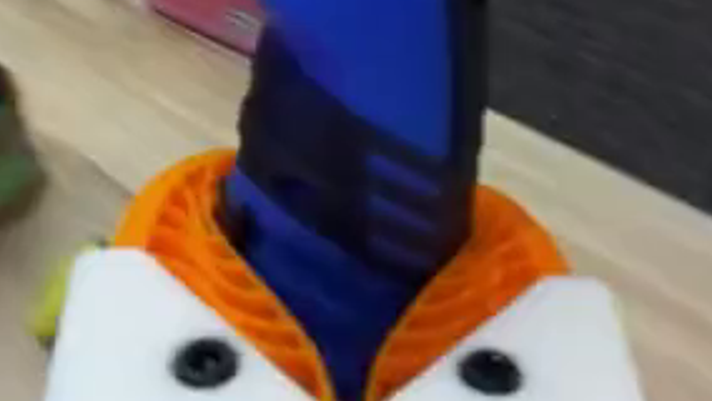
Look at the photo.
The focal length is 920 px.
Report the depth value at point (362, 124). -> around 16.3 centimetres
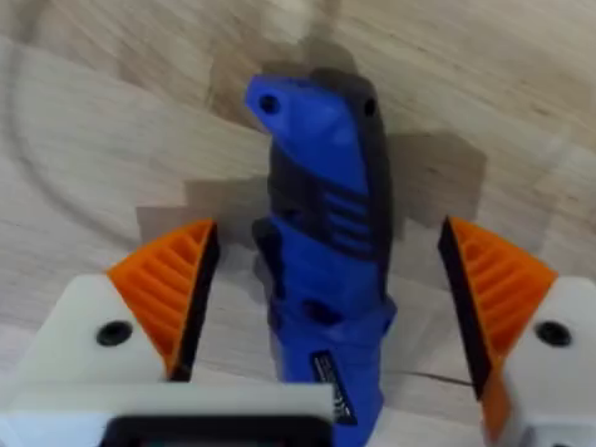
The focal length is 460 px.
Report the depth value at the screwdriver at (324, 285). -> around 17.8 centimetres
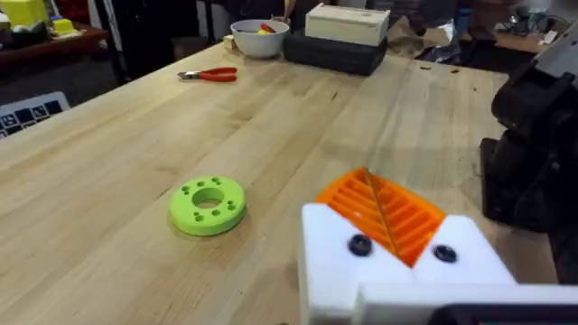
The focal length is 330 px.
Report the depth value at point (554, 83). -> around 35.2 centimetres
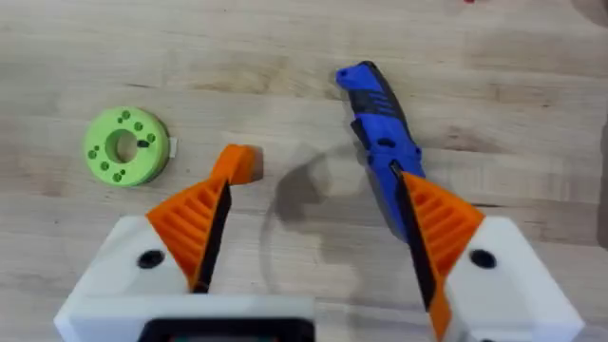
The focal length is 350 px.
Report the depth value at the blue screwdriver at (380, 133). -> around 35.0 centimetres
